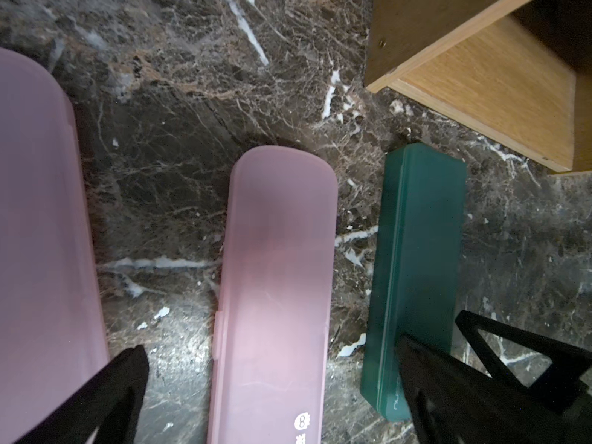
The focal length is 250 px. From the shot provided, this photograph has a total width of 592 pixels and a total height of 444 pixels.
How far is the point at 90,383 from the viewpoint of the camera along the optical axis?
7.0 centimetres

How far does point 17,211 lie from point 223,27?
14.9cm

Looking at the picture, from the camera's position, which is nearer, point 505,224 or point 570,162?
point 505,224

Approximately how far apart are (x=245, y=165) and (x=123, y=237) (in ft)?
0.254

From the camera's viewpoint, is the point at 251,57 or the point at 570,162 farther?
the point at 570,162

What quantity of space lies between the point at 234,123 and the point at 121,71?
66 mm

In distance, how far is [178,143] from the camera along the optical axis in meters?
0.146

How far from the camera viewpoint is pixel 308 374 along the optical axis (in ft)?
0.546

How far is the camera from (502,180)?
304 mm

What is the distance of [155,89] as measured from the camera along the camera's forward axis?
14.0cm

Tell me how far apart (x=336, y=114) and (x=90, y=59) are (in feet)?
0.520

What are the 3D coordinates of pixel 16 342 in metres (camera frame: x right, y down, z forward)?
(-0.130, 0.053, 0.109)

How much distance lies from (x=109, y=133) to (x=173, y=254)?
71 millimetres

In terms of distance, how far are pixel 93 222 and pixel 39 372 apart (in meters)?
0.070

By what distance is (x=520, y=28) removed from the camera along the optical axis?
0.921 feet

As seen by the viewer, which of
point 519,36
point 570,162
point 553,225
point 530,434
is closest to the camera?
point 530,434

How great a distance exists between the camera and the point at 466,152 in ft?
0.898

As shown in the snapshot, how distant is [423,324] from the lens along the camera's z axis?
20.5 cm

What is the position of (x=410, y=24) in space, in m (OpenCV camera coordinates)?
(0.077, -0.127, 0.176)

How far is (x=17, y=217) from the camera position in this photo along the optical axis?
109mm

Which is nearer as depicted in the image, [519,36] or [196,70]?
[196,70]

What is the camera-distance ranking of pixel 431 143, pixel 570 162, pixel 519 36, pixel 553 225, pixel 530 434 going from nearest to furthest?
pixel 530 434 < pixel 431 143 < pixel 519 36 < pixel 570 162 < pixel 553 225

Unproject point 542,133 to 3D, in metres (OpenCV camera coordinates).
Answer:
(0.273, -0.093, 0.301)
